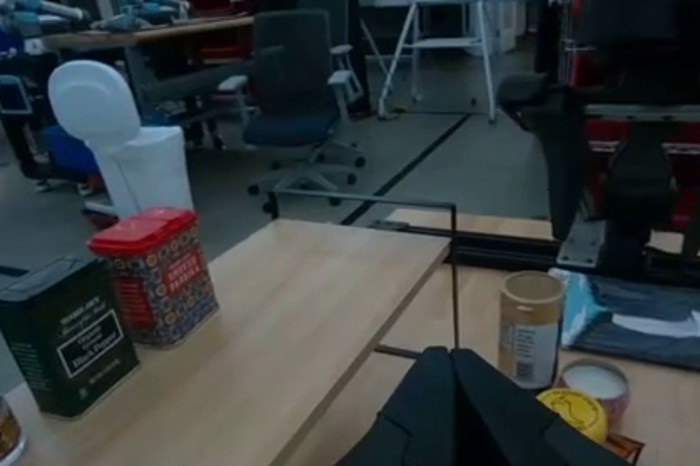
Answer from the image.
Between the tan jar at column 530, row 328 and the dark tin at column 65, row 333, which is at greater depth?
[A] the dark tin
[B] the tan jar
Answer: [B] the tan jar
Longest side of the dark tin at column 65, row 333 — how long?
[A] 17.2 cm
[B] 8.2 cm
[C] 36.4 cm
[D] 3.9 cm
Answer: [B] 8.2 cm
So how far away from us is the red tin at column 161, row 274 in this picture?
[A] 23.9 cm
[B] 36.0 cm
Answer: [B] 36.0 cm
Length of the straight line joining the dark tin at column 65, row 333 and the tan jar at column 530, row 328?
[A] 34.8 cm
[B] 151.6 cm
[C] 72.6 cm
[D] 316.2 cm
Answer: [A] 34.8 cm
